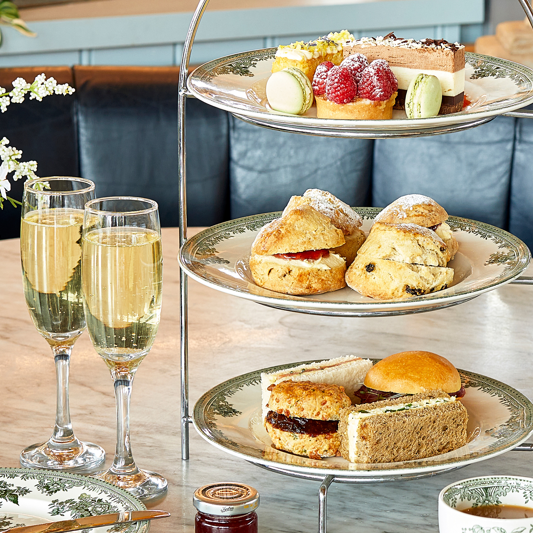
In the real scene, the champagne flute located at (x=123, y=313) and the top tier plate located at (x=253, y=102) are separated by 0.2 metres, point to point.
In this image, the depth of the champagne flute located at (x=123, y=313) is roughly 1.4 metres.
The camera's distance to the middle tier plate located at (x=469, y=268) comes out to 1.5 metres.
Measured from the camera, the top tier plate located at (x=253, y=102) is 1.4 metres away.
